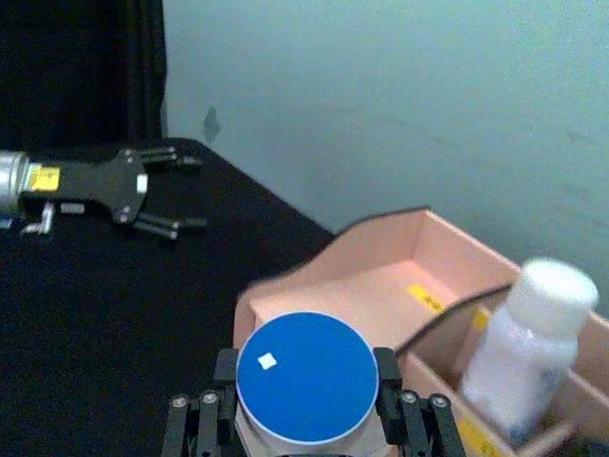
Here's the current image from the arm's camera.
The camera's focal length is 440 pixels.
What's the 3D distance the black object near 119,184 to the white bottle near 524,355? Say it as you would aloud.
thirty-two centimetres
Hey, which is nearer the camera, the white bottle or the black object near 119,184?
the white bottle
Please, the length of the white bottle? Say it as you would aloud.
ten centimetres
